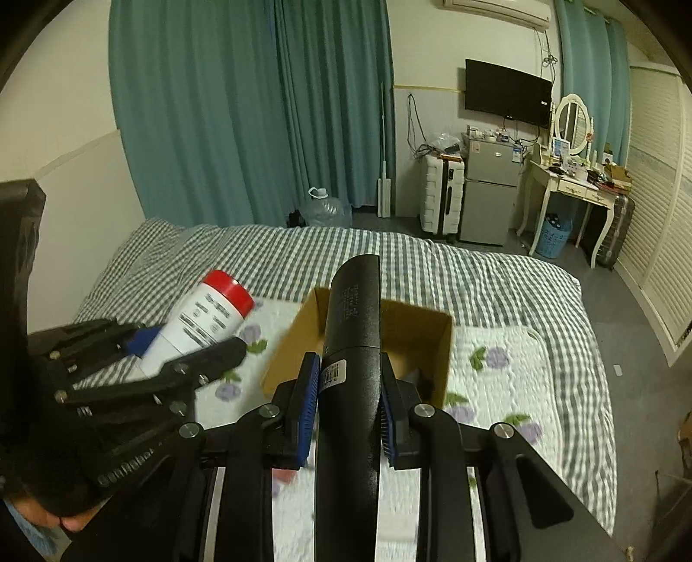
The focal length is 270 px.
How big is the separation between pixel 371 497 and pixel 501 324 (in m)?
0.479

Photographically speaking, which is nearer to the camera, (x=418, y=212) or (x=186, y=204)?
(x=186, y=204)

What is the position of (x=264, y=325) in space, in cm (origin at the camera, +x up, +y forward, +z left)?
(-6.9, 49.9, 15.8)

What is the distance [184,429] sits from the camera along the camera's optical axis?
0.063 metres

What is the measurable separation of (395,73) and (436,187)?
1029mm

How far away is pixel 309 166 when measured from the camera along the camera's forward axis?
7.386 ft

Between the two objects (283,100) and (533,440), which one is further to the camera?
(283,100)

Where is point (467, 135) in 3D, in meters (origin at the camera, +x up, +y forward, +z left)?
(1.123, 1.559, -0.886)

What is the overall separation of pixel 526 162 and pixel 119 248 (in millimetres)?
2667

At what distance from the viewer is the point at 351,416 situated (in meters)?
0.085

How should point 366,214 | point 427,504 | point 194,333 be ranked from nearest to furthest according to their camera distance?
point 427,504
point 194,333
point 366,214

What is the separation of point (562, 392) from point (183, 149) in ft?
5.438

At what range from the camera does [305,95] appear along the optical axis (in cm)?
182.2

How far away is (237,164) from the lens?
1.472 m

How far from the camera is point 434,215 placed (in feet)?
6.038

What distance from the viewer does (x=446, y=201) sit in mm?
1743

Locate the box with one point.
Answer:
[437,346]

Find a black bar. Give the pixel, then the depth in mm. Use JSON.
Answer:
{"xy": [352, 346], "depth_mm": 104}

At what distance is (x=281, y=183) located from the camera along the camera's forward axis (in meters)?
2.085
